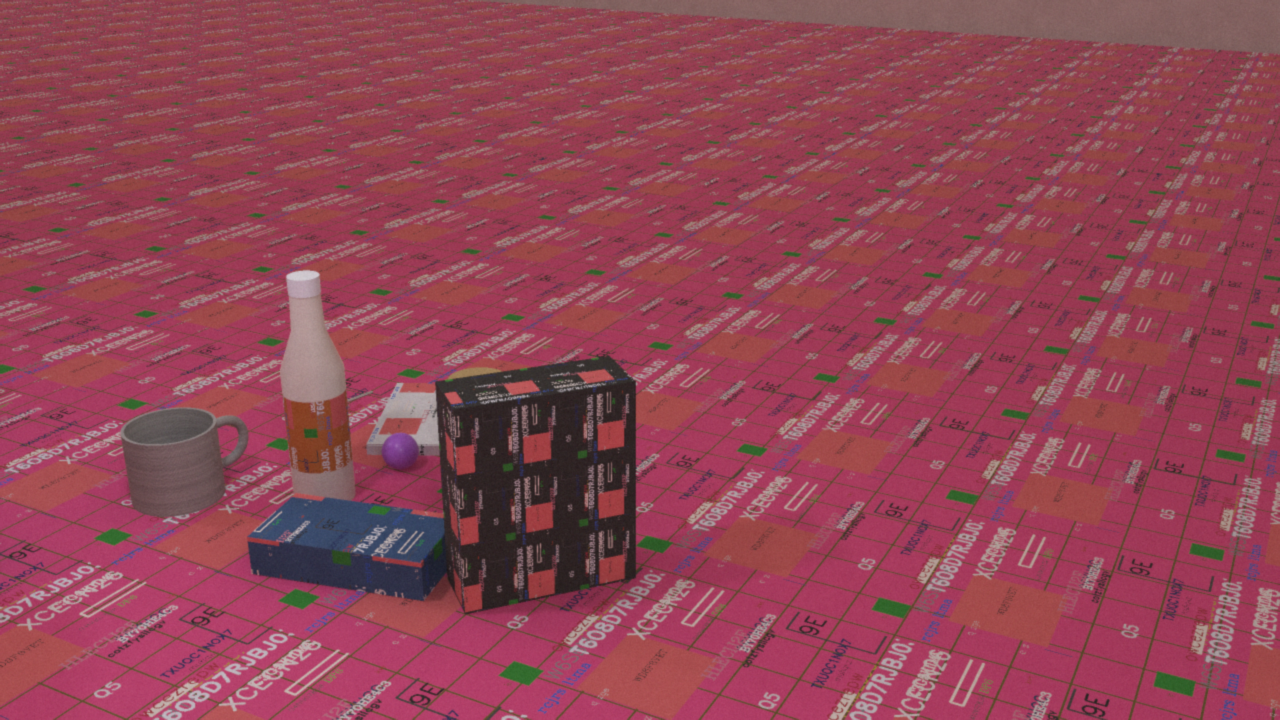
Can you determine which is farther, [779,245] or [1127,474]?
[779,245]

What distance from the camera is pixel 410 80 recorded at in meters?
3.528

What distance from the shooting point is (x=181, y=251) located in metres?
2.058

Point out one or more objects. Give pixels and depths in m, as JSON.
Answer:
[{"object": "mug", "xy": [180, 464], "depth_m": 1.235}]

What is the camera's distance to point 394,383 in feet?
5.111

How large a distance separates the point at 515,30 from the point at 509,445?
363.3cm

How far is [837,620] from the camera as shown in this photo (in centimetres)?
108.5

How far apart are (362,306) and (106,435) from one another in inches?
18.44

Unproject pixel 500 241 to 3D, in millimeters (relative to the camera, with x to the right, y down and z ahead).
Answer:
(-228, -194, 2111)

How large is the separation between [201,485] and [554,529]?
1.276ft

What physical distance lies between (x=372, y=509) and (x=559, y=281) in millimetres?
789

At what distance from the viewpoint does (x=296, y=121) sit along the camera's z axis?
3.012m

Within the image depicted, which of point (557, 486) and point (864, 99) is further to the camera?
point (864, 99)

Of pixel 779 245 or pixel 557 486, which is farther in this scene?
pixel 779 245

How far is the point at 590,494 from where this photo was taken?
1.097 meters

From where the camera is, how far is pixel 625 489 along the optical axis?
1.108m

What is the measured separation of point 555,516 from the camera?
109.1 cm

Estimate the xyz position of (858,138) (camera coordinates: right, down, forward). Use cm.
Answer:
(48.1, -48.8, 284.5)
